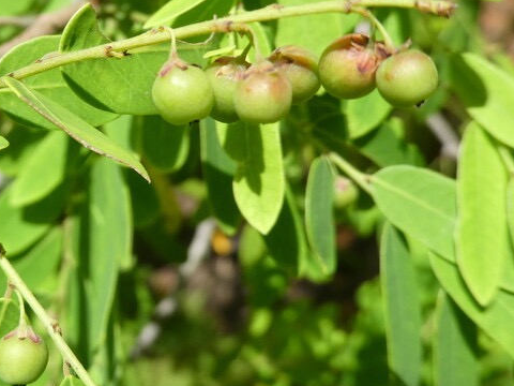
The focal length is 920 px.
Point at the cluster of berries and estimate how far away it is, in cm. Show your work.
Location: (290, 82)
Edge pixels: (152, 95), (435, 67)
Span in the image = sqrt((435 - 152)^2 + (95 - 67)^2) = 284 px
Physical span ≈ 3.2 cm
Distance = focal length * physical span / span in the image = 920 * 3.2 / 284 = 10.4 cm
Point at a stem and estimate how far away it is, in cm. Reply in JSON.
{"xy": [211, 28], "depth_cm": 10.2}
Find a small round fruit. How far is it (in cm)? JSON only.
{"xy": [182, 93], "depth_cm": 9.9}
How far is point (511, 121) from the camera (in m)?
0.139
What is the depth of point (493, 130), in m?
0.138
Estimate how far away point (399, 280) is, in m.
0.148
